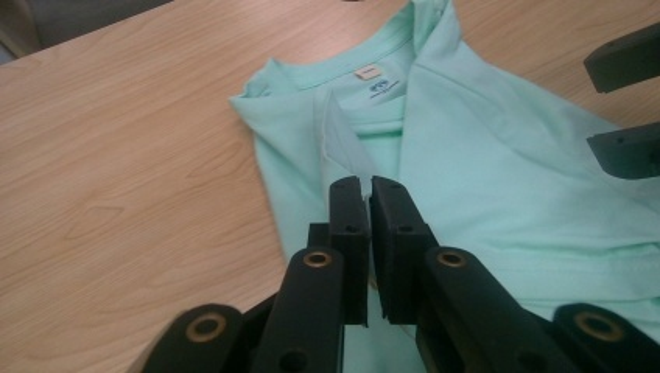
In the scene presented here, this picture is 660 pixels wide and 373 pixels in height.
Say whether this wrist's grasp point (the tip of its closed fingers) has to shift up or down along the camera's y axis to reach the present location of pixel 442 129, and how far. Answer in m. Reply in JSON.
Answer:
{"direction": "up", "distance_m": 0.040}

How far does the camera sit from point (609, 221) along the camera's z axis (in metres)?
0.160

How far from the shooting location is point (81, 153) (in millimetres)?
208

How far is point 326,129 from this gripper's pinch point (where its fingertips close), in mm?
82

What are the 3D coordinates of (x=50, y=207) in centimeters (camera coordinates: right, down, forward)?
(-15.8, 1.2, 18.9)

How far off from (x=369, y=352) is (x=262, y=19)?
256 mm

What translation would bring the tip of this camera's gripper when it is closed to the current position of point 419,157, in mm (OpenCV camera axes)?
(39, -23, 70)

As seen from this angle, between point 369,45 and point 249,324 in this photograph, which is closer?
point 249,324

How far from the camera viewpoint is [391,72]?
228mm

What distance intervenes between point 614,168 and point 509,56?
123 mm

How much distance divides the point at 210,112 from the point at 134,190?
6.7cm

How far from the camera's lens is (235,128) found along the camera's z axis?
211mm

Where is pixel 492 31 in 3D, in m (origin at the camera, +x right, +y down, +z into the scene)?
(0.120, -0.115, 0.248)

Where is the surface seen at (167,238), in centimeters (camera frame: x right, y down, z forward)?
(-8.4, 2.7, 17.4)

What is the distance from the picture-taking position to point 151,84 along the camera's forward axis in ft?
0.781

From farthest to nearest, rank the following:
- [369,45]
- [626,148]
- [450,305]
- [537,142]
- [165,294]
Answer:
1. [369,45]
2. [537,142]
3. [165,294]
4. [626,148]
5. [450,305]

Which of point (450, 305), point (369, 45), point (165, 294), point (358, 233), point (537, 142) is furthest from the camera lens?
point (369, 45)

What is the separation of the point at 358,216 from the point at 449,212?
0.315 ft

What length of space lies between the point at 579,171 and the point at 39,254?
283 millimetres

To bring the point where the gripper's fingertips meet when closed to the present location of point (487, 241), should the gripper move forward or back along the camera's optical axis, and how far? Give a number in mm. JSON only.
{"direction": "forward", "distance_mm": 46}

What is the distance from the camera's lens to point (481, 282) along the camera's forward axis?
2.49 inches

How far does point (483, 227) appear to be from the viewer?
6.40 inches

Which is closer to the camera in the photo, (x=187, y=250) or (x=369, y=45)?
(x=187, y=250)

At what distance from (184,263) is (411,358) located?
11.3 cm

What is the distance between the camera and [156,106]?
22.7 cm

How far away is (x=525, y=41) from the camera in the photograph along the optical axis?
0.789ft

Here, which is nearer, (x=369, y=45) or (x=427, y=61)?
(x=427, y=61)
